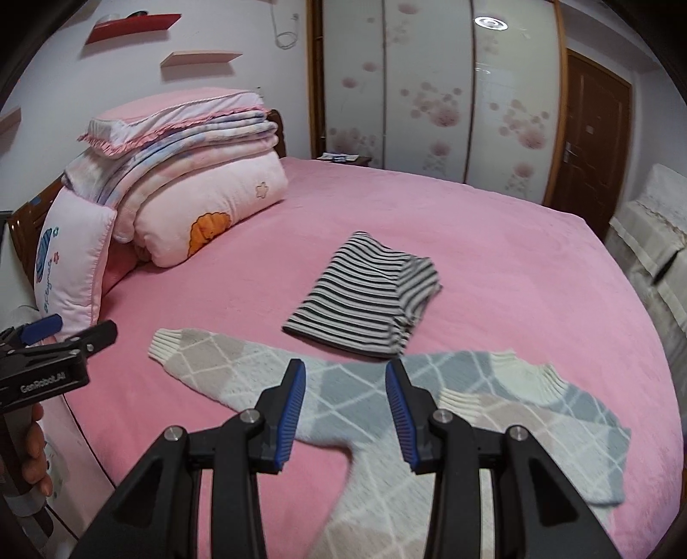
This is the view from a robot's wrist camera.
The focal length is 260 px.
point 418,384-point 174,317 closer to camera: Point 418,384.
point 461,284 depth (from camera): 57 centimeters.
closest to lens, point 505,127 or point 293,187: Point 293,187.
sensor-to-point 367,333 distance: 44 centimeters.
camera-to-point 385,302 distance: 48 centimeters.
